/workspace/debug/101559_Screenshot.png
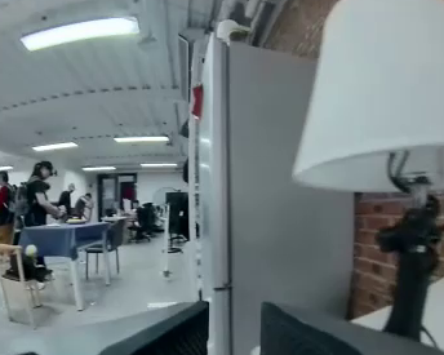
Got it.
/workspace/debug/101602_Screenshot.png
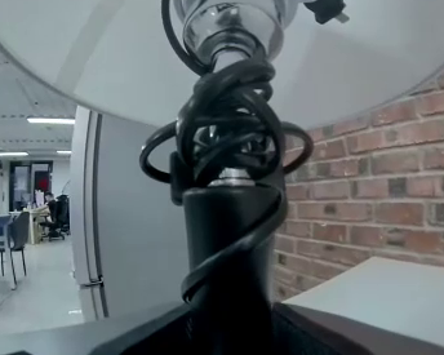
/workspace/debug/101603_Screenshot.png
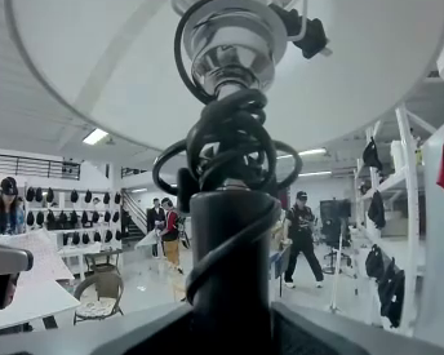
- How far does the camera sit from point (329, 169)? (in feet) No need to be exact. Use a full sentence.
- Looking through the camera, point (329, 169) is about 14 feet away.
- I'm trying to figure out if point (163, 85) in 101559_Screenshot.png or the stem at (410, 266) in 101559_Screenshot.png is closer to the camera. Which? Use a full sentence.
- Of point (163, 85) in 101559_Screenshot.png and the stem at (410, 266) in 101559_Screenshot.png, nearest the camera position is the stem at (410, 266) in 101559_Screenshot.png.
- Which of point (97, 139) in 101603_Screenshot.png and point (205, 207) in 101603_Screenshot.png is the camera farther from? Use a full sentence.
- Comparing how far point (97, 139) in 101603_Screenshot.png and point (205, 207) in 101603_Screenshot.png are from the camera, the farther is point (97, 139) in 101603_Screenshot.png.
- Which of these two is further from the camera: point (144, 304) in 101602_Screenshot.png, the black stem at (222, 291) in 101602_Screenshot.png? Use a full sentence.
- Seen from the camera, of point (144, 304) in 101602_Screenshot.png and the black stem at (222, 291) in 101602_Screenshot.png the further one is point (144, 304) in 101602_Screenshot.png.
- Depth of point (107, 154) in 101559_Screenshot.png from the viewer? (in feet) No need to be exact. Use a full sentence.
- The picture puts point (107, 154) in 101559_Screenshot.png at a depth of 14 feet.
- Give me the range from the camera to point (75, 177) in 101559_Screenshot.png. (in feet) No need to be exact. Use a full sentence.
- Looking through the camera, point (75, 177) in 101559_Screenshot.png is about 13 feet away.
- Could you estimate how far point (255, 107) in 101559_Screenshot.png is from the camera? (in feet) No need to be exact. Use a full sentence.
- Point (255, 107) in 101559_Screenshot.png lies at roughly 2 feet from the camera.
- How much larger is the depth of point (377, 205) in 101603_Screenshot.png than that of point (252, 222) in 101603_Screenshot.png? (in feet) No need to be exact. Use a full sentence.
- The difference in camera distance, point (377, 205) in 101603_Screenshot.png minus point (252, 222) in 101603_Screenshot.png, is 4 feet.
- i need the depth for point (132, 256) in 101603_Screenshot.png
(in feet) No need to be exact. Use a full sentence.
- From where the picture was taken, point (132, 256) in 101603_Screenshot.png is about 15 feet away.
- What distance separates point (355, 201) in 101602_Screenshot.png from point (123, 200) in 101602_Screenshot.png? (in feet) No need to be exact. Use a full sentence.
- The vector from point (355, 201) in 101602_Screenshot.png to point (123, 200) in 101602_Screenshot.png has a length of 2 feet.
